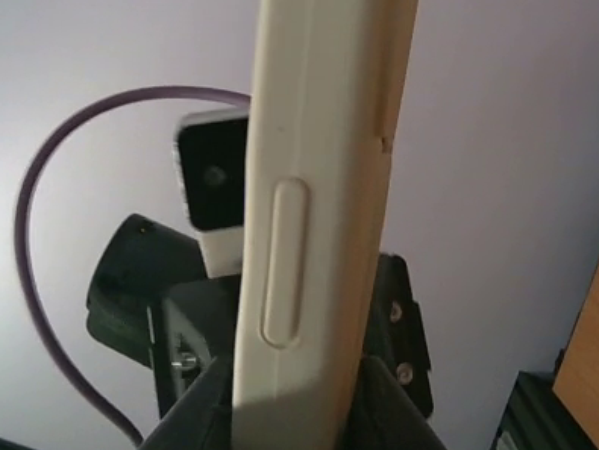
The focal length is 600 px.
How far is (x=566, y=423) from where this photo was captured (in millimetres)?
553

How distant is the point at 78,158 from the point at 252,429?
66.1 cm

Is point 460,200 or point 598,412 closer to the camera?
point 598,412

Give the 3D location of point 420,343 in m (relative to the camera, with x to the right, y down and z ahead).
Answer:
(0.046, 0.045, 0.233)

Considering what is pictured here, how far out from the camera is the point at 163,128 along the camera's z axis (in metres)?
0.660

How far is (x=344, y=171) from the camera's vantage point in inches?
2.48

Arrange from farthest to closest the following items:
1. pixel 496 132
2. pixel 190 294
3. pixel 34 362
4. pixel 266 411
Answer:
pixel 34 362 > pixel 496 132 > pixel 190 294 > pixel 266 411

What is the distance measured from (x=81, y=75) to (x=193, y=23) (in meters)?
0.142

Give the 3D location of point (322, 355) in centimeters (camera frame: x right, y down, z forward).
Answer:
(0.3, 1.5, 6.8)

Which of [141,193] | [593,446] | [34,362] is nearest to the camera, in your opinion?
[593,446]

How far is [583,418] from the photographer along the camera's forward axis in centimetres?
52.5

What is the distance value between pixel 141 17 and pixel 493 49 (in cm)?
38.3

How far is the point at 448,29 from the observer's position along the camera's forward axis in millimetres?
620

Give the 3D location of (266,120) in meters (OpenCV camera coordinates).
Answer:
(-0.004, -0.011, 0.062)

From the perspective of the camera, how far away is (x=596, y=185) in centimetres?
63.7

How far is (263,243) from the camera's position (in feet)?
0.216

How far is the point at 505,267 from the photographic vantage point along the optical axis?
664mm

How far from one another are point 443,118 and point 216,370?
592 mm

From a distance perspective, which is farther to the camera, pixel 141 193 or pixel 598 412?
pixel 141 193

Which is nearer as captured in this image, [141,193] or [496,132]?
[496,132]

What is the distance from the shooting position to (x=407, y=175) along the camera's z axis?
653mm

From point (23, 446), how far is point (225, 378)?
2.595 feet
